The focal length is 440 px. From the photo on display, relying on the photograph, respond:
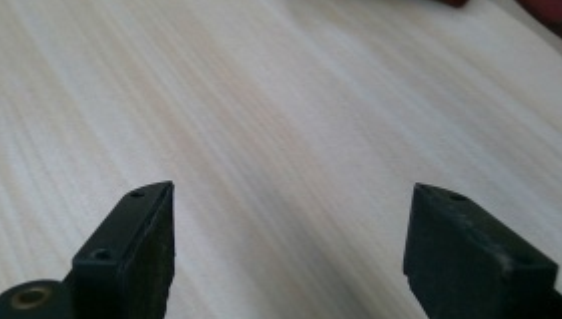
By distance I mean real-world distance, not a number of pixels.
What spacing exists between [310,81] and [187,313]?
0.290 ft

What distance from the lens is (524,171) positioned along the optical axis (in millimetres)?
138

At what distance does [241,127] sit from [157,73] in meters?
0.040

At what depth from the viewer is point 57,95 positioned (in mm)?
164

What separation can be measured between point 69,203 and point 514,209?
0.481 ft

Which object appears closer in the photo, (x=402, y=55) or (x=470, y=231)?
(x=470, y=231)

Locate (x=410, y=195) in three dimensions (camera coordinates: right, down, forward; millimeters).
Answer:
(40, 11, 139)

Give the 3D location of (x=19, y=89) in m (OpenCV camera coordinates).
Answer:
(-0.105, -0.028, 0.167)

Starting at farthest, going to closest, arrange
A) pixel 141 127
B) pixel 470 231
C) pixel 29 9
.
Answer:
pixel 29 9 > pixel 141 127 > pixel 470 231

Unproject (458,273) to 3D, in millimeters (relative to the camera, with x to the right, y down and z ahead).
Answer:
(32, 21, 81)

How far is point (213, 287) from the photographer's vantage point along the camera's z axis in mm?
136

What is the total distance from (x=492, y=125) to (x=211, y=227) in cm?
9.6

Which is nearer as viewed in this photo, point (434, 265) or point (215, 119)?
point (434, 265)

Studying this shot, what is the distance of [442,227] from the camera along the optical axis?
0.285 feet

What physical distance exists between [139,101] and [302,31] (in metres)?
0.065

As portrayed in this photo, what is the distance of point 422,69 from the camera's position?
0.498 feet

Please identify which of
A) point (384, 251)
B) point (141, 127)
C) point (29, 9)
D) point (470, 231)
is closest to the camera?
point (470, 231)

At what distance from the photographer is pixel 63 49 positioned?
6.71 inches

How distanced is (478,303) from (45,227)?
0.138 metres

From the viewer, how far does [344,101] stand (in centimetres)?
15.1

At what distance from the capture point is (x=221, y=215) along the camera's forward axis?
0.143 metres

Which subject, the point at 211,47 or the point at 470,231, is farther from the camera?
the point at 211,47

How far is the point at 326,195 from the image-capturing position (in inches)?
5.59
